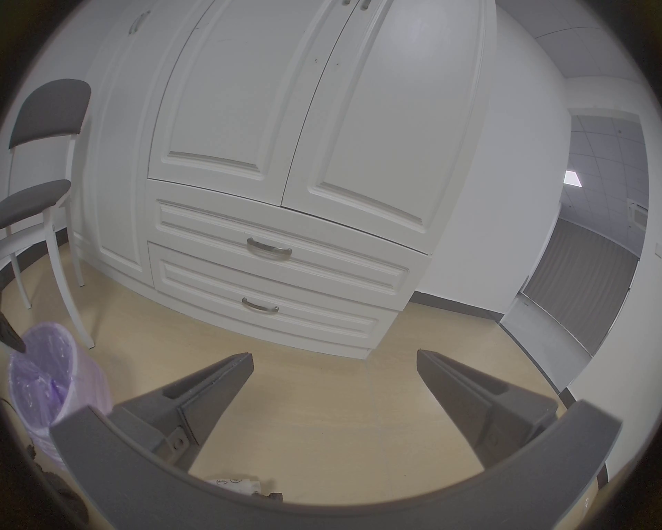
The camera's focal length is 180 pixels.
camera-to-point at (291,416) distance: 15 inches
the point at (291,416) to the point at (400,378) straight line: 17 inches
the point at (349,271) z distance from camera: 17 inches
